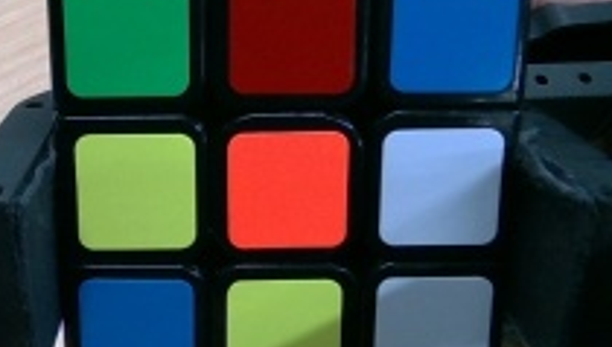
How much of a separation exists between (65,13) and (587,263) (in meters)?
0.070

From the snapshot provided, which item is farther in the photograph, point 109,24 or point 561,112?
point 561,112

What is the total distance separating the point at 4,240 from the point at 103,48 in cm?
2.8

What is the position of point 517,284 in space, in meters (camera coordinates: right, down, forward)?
(0.027, 0.014, 0.091)

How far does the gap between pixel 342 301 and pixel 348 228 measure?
0.034 feet

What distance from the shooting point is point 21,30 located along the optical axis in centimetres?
28.3

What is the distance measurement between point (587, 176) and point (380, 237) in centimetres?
2.6

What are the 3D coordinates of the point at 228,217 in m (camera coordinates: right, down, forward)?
(-0.011, 0.006, 0.087)

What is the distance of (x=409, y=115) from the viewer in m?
0.087

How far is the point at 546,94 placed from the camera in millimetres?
155

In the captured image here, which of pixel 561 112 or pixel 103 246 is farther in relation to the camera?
pixel 561 112

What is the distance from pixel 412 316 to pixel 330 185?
2.2 centimetres

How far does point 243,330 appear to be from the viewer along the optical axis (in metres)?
0.090

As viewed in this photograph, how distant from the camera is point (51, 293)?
0.081 meters

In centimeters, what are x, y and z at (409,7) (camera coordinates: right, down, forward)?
(1.3, -2.2, 8.3)

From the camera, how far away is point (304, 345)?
0.091 m

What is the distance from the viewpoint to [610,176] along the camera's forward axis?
8.2 cm

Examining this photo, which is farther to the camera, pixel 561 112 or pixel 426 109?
pixel 561 112

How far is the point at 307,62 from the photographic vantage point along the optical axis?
84mm

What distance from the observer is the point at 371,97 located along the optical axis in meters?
0.087
